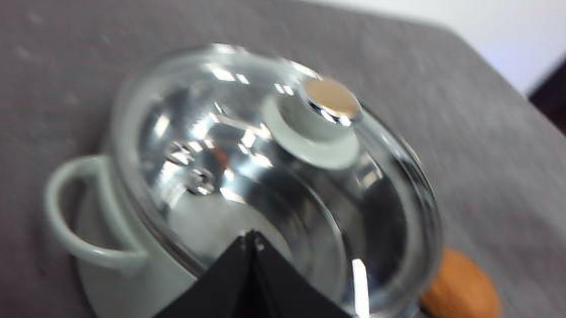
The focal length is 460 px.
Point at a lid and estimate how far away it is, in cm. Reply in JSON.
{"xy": [316, 153], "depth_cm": 27.7}
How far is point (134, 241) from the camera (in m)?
0.241
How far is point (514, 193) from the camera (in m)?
0.688
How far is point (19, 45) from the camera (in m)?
0.479
